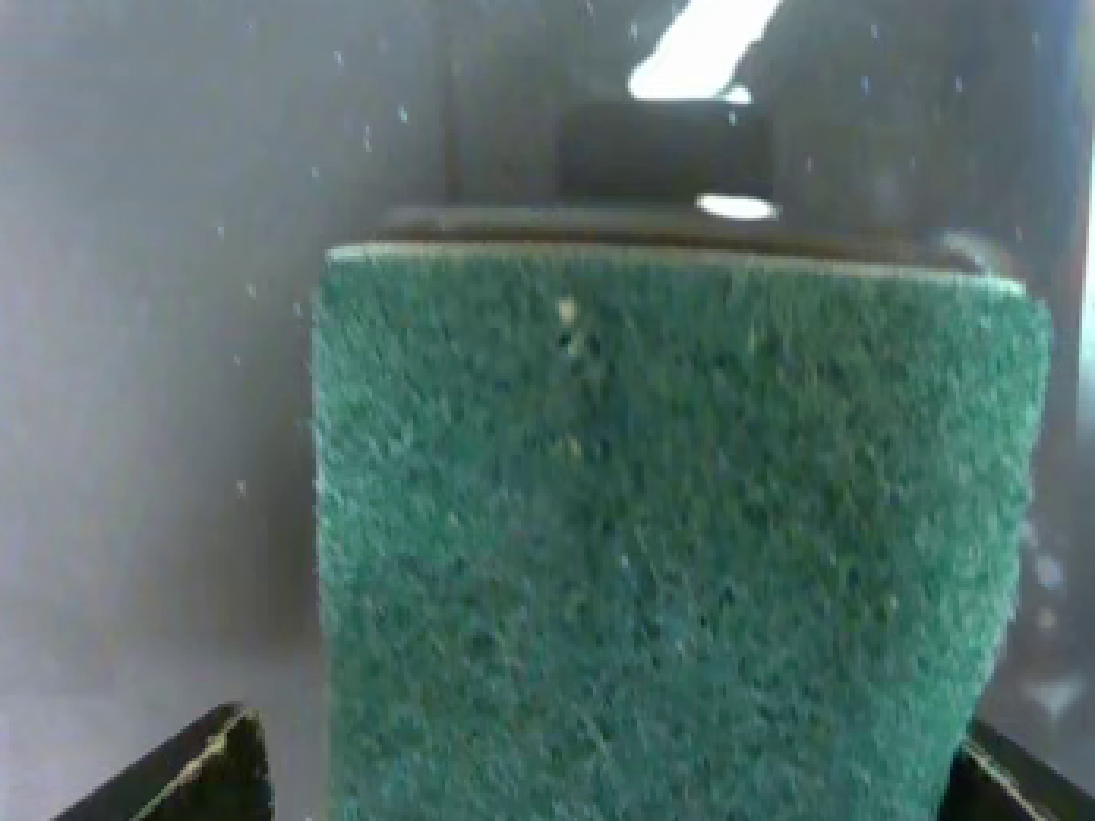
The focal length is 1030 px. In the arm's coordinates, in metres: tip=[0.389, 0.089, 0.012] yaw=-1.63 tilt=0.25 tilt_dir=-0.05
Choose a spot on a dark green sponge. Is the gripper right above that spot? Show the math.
Dark green sponge: at (676, 453)
Going straight down, the gripper lands at: (585, 763)
Gap right in the picture ≈ 0.007 m
Gap up in the picture ≈ 0.032 m
Picture right, in the arm's axes = (cos(yaw), sin(yaw)) = (cos(-1.63), sin(-1.63)) = (-0.059, -0.998)
Picture up, in the arm's axes = (-sin(yaw), cos(yaw)) = (0.998, -0.059)
Move = gap right · picture right + gap up · picture up = 0.007 · (-0.059, -0.998) + 0.032 · (0.998, -0.059) = (0.032, -0.009) m
Goal = tip + move = (0.389, 0.089) + (0.032, -0.009) = (0.421, 0.080) m
Length of the move = √(0.032² + (-0.009)²) = 0.033 m
Lined up (within 0.02 m)? 0.033 ≥ 0.02, so no
